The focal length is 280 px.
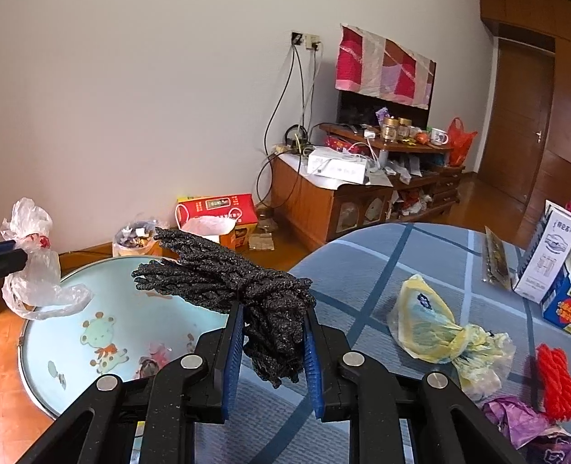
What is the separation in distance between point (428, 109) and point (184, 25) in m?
1.678

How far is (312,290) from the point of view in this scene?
0.265m

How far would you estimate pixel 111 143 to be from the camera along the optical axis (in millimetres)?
998

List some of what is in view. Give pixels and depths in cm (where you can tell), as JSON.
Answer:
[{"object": "red rope coil", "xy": [558, 381]}, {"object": "clear plastic bag", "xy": [37, 276]}, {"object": "milk carton", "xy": [553, 267]}, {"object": "blue checked bedspread", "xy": [362, 267], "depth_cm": 30.3}, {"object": "basin", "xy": [43, 368], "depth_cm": 17.7}, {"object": "yellow plastic bag", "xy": [430, 327], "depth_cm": 20.0}]

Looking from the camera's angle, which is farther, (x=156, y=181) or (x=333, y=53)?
(x=333, y=53)

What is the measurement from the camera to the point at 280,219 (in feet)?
5.045

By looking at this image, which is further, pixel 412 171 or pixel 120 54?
pixel 412 171

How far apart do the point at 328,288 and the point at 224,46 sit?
1.237 metres

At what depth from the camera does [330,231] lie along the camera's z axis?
126.3cm

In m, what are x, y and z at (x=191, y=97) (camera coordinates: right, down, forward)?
(-0.410, -0.604, 1.108)

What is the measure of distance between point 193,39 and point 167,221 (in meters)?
0.887

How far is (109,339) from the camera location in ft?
1.026

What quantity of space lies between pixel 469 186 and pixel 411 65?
2111 mm

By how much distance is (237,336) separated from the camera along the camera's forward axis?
8.9cm

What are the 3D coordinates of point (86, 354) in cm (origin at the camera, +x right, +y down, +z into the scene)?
(-25.8, 16.1, 27.5)

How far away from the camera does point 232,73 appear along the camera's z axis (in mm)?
1147

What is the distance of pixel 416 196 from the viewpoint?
159.9cm

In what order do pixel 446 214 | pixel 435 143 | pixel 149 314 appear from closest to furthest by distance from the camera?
1. pixel 149 314
2. pixel 435 143
3. pixel 446 214
